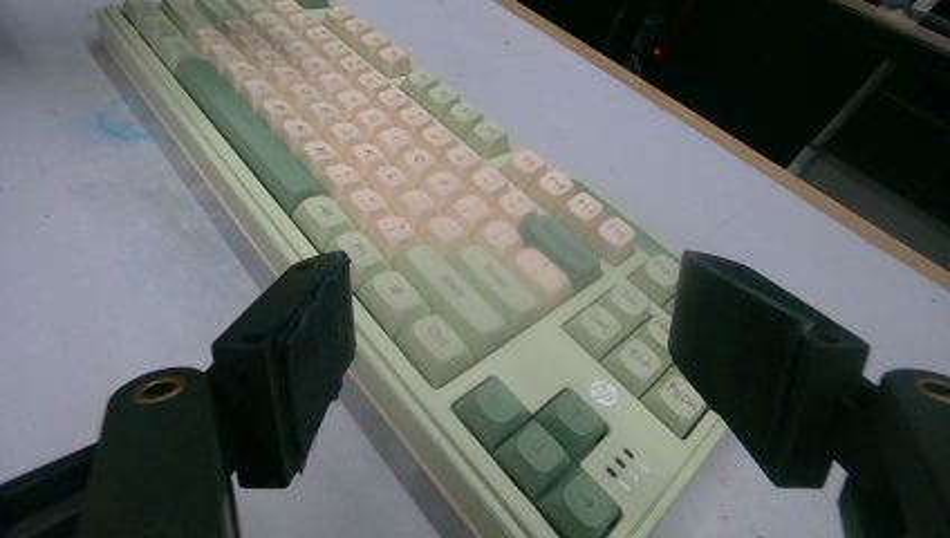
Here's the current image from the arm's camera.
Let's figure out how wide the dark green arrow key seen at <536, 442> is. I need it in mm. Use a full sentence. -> The width across the dark green arrow key seen at <536, 442> works out to 17 millimeters.
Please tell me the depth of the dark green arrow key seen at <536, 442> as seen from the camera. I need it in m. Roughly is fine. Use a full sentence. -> Seen from the camera, the dark green arrow key seen at <536, 442> lies at a depth of 0.15 meters.
